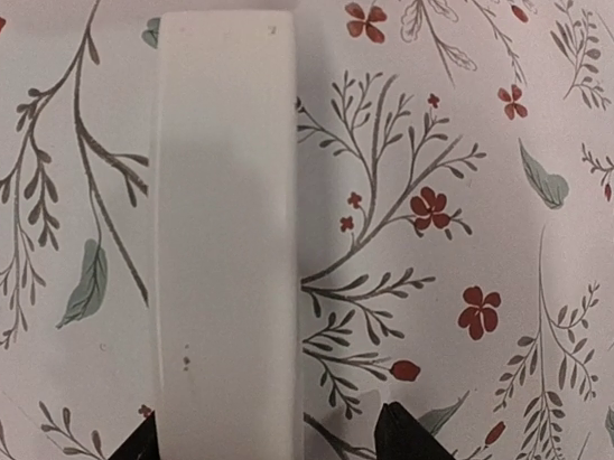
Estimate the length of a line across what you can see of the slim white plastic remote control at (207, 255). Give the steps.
Physical size ≈ 2.6 cm
Endpoints: (157, 255), (295, 255)
Size in the image = 295 - 157 = 138 px
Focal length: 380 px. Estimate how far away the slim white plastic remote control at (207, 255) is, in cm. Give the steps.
Depth = focal length · physical size / size in the image = 380 · 2.6 / 138 = 7.2 cm
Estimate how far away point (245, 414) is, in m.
0.07
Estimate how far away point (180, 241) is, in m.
0.07
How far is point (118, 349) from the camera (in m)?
0.09
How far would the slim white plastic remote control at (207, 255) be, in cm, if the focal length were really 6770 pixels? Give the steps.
Depth = focal length · physical size / size in the image = 6770 · 2.6 / 138 = 127.6 cm
